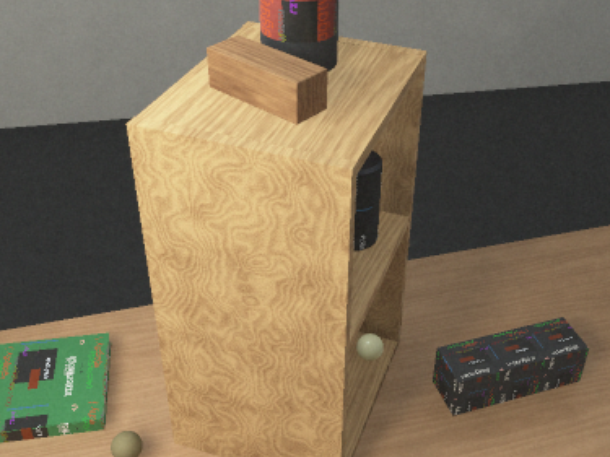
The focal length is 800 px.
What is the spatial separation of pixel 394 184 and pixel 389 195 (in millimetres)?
20

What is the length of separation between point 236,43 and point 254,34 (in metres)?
0.141

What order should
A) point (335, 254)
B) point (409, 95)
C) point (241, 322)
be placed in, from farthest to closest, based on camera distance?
point (409, 95) → point (241, 322) → point (335, 254)

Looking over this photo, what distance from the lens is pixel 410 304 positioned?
1.308 metres

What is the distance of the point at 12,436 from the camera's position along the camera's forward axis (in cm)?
109.1

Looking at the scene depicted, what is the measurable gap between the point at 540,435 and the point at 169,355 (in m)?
0.518

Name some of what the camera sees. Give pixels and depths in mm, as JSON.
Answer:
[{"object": "book", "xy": [10, 392], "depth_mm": 1138}, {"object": "block", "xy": [267, 78], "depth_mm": 800}, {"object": "ball", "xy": [126, 446], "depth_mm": 1043}]

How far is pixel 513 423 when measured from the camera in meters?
1.106

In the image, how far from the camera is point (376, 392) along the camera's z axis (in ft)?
3.723

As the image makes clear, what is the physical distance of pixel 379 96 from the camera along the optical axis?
33.61 inches

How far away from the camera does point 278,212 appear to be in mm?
795

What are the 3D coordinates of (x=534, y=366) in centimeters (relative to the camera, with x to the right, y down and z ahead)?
(32.4, 19.6, 111.0)

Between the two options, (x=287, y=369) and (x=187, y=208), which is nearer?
(x=187, y=208)

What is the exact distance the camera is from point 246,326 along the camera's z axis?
0.906 meters

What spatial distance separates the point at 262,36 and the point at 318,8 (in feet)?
0.253

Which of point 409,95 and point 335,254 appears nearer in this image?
point 335,254

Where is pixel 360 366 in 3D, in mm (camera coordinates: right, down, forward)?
(82, 204, 1176)

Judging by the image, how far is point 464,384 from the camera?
1.083 metres
